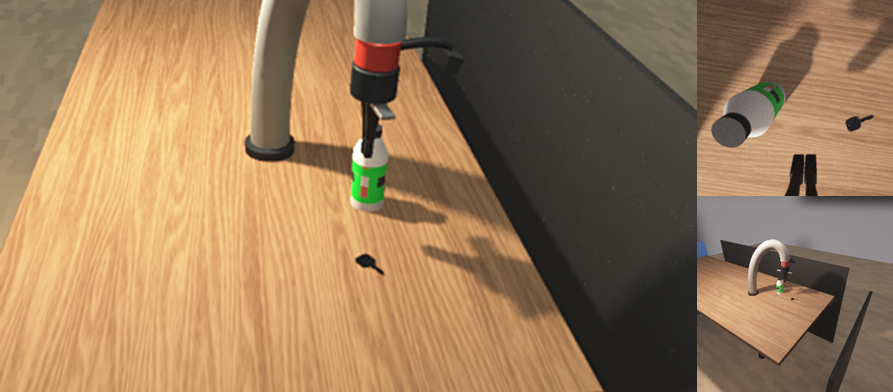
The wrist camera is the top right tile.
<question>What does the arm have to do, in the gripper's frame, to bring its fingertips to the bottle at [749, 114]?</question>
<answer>5.5 cm to the left / 4.4 cm up / 1.2 cm forward</answer>
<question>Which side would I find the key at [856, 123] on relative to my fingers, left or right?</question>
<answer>right</answer>
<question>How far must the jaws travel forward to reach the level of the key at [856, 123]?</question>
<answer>~12.7 cm</answer>
